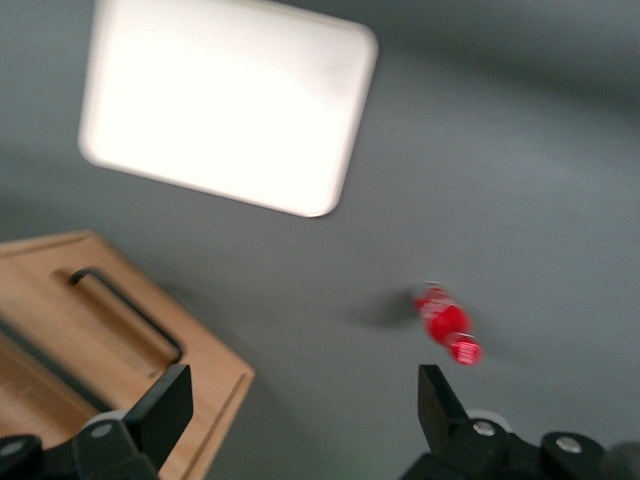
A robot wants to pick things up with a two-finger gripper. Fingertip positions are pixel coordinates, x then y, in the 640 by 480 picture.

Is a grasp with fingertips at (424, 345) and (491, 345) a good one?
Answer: Yes

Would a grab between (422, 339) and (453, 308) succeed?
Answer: No

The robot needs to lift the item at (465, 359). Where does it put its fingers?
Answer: [[443, 357], [474, 325]]

